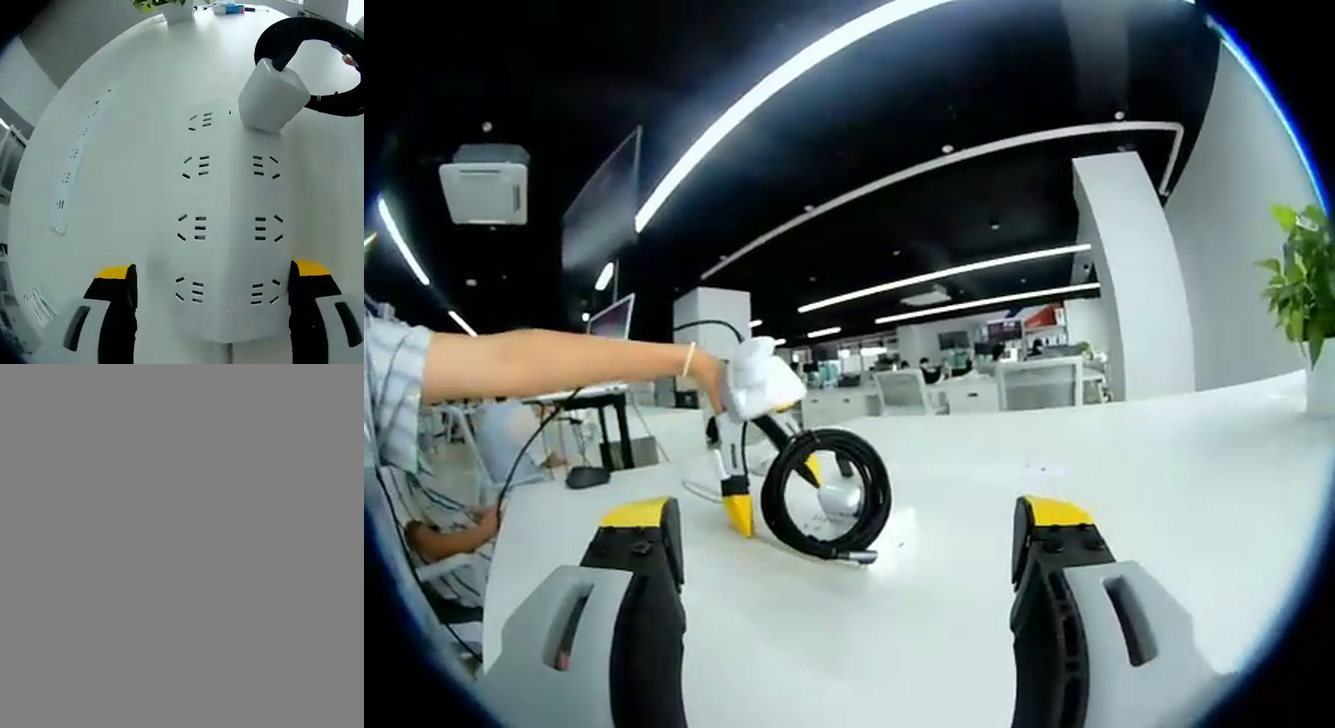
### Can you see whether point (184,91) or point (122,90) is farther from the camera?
Point (122,90).

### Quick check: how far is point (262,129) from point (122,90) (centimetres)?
About 26.5 cm.

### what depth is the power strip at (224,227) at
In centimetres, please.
About 8.9 cm.

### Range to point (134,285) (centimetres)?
About 7.8 cm.

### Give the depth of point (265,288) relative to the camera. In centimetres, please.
About 7.1 cm.

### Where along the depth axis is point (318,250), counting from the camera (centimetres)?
About 8.3 cm.

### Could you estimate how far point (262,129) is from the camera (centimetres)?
About 10.3 cm.

